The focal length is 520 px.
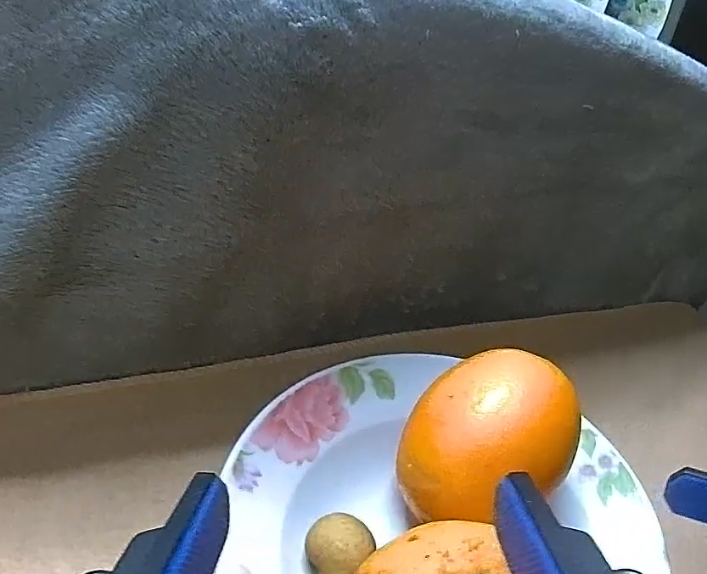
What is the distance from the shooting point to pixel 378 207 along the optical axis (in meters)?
0.196

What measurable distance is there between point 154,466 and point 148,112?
13.1cm

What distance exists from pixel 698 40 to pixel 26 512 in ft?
5.413

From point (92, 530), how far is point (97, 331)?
2.91 inches

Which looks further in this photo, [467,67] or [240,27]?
[467,67]

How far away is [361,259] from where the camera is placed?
208 millimetres

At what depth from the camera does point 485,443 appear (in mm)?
161

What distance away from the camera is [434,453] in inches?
6.56

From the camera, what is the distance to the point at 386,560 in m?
0.135

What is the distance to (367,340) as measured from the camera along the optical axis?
0.242 m

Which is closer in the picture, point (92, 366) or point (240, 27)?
point (240, 27)

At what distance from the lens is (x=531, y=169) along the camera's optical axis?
0.717ft

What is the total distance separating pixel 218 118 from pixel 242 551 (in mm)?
135

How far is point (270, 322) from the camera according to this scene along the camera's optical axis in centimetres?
20.7

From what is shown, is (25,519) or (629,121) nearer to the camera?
(25,519)

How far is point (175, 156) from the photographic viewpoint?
0.485 feet

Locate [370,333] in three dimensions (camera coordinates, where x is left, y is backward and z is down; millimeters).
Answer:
(-8, -241, 22)

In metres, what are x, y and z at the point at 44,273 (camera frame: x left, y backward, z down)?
(0.099, -0.146, -0.007)

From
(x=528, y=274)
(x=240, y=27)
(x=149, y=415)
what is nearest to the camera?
(x=240, y=27)

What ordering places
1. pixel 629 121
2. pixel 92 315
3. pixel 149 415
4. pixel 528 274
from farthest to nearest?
pixel 528 274
pixel 629 121
pixel 149 415
pixel 92 315

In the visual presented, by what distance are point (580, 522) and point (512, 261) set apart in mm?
130

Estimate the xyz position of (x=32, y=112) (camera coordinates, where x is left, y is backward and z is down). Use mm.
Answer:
(93, -126, -54)

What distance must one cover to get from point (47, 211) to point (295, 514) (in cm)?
13.2
